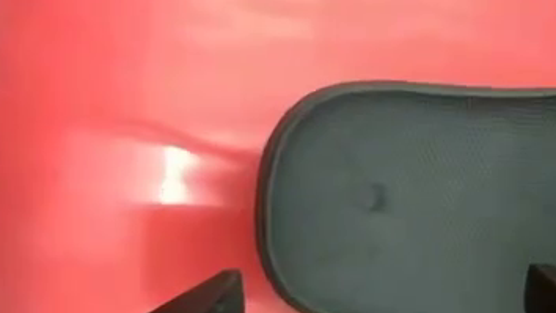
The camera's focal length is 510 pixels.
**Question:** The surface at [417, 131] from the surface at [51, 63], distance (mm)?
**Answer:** 118

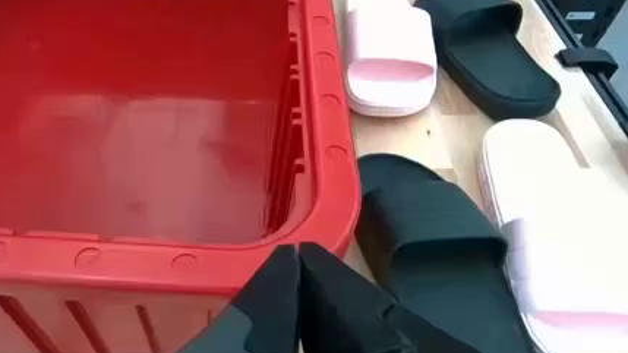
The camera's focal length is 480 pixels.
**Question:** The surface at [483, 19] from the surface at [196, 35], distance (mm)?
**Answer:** 338

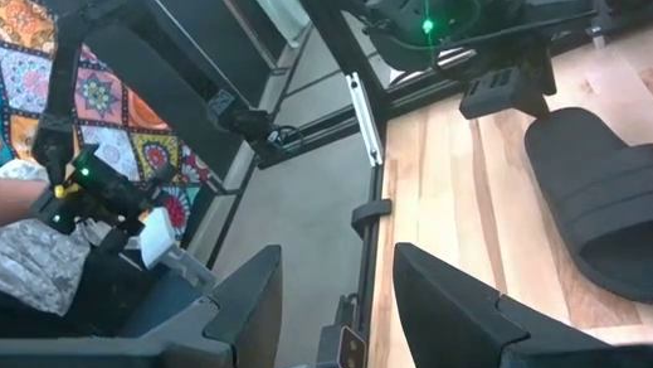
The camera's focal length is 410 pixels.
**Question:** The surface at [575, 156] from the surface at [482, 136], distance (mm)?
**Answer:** 162

